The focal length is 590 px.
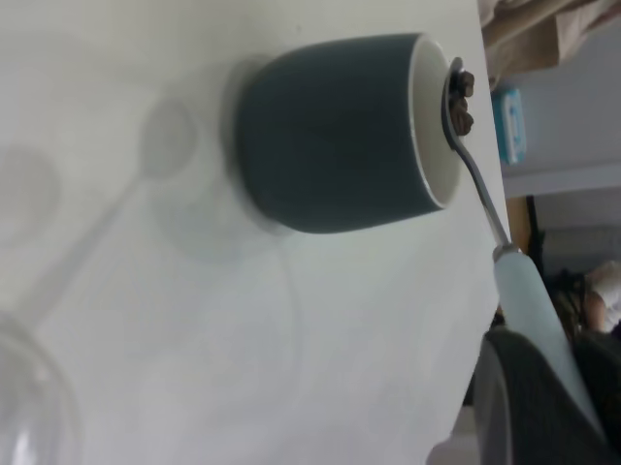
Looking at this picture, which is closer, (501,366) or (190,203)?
(501,366)

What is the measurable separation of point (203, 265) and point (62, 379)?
7.9 cm

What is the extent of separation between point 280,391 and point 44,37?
7.71 inches

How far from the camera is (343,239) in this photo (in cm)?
37.4

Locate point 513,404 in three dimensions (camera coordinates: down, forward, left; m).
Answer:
(0.027, 0.098, -0.032)

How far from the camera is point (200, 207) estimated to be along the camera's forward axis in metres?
0.261

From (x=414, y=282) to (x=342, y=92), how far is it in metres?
0.270

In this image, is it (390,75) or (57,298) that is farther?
(390,75)

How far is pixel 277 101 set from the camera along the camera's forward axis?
0.258 m

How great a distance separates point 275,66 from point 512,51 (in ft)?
2.824

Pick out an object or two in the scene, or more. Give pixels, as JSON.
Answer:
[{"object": "spoon", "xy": [485, 184]}]

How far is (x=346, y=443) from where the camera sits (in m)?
0.363

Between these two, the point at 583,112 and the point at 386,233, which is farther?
the point at 583,112

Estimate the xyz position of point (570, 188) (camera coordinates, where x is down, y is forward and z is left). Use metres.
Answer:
(-0.140, 1.647, -0.694)

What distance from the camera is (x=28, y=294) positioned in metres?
0.189

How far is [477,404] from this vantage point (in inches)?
5.01

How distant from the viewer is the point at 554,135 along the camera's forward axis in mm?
1632

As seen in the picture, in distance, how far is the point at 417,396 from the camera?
1.555 ft
